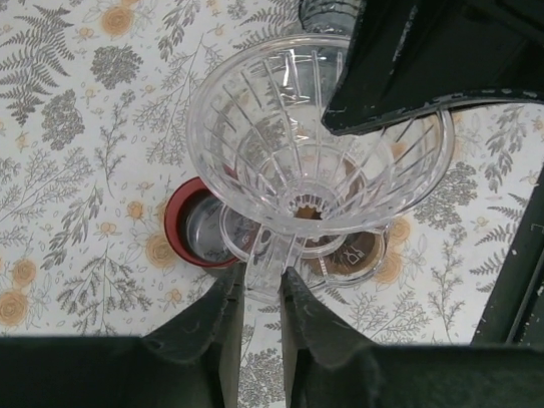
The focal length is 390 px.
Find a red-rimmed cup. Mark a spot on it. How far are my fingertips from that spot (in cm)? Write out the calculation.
Where the fingertips would meet: at (261, 276), depth ≈ 14.9 cm
Red-rimmed cup: at (192, 211), depth ≈ 34.7 cm
Ahead = object depth - fingertip depth = 34.7 - 14.9 = 19.8 cm
Right of the fingertips ≈ -6.4 cm
Down from the fingertips ≈ -3.2 cm
Total distance = √(ahead² + right² + down²) = √(19.8² + (-6.4)² + (-3.2)²) = 21.1 cm
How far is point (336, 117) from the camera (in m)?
0.181
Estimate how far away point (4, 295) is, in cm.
43.1
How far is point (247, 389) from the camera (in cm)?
40.4
